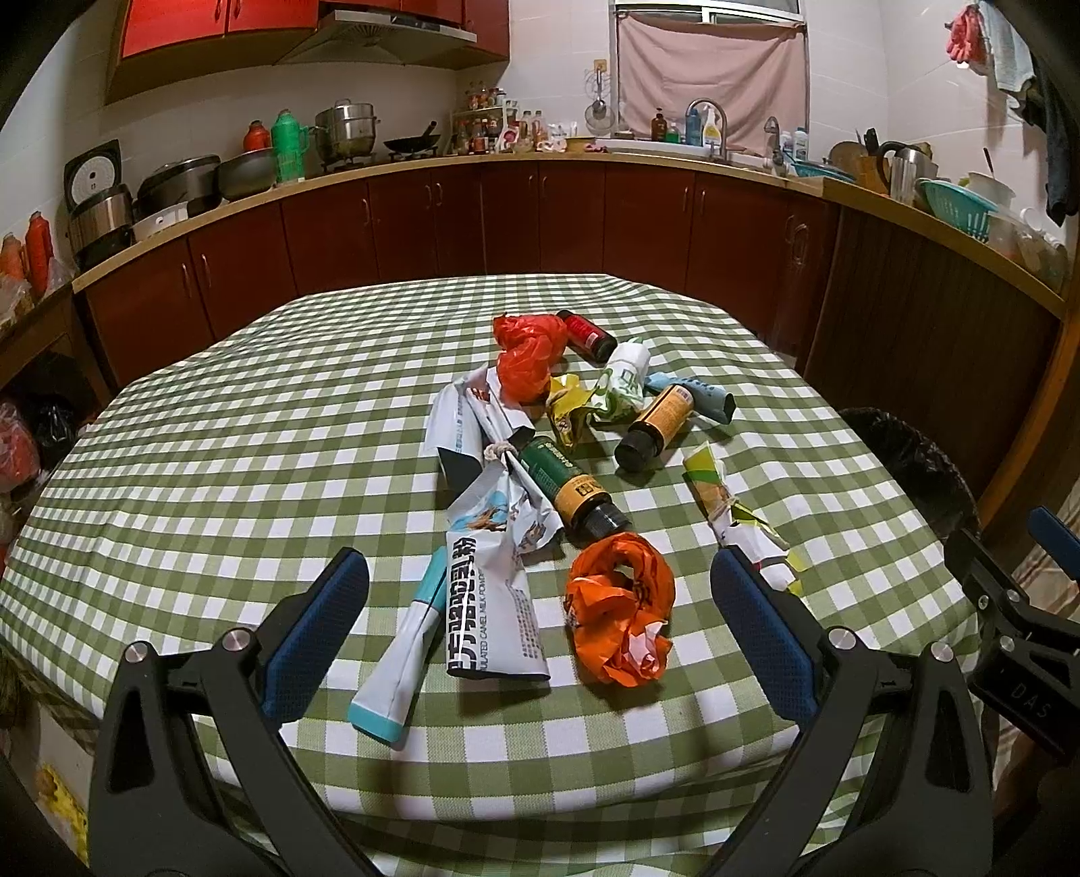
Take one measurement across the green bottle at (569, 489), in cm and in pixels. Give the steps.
True size: about 2.3 cm
Endpoints: (550, 502), (591, 475)
Apparent size = sqrt((591 - 550)^2 + (502 - 475)^2) = 49 px
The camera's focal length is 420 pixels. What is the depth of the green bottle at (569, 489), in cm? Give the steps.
Distance = focal length * true size / apparent size = 420 * 2.3 / 49 = 19.7 cm
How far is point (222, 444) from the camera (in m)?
0.256
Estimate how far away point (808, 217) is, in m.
0.715
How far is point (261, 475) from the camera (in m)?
0.231
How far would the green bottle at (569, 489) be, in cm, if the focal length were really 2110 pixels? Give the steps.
Distance = focal length * true size / apparent size = 2110 * 2.3 / 49 = 99.0 cm
